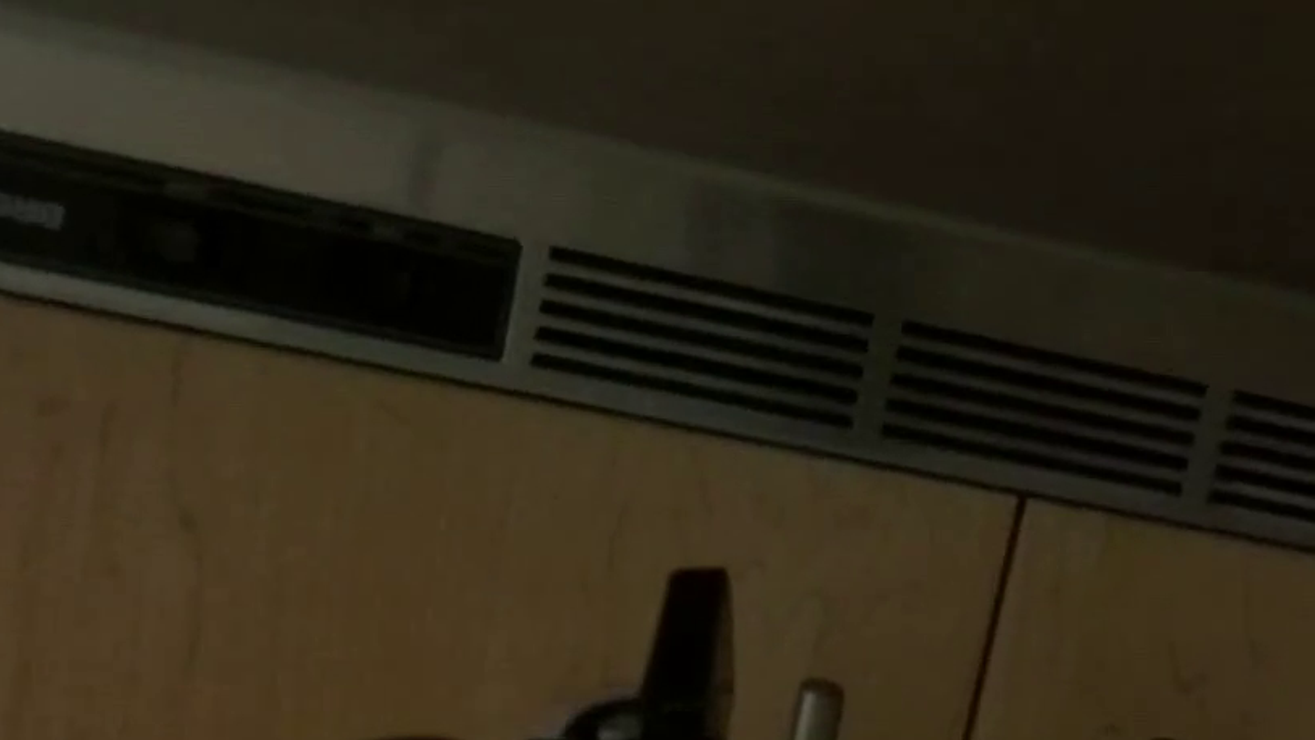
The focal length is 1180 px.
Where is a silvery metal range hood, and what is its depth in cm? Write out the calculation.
Position in the image: (748, 307)
Opposite edges: (794, 446), (848, 197)
Apparent size = sqrt((848 - 794)^2 + (446 - 197)^2) = 255 px
Physical size ≈ 6.3 cm
Distance from the camera = focal length * physical size / apparent size = 1180 * 6.3 / 255 = 29.2 cm
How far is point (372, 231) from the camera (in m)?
0.284
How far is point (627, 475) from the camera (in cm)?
30.1
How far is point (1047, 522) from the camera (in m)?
0.313
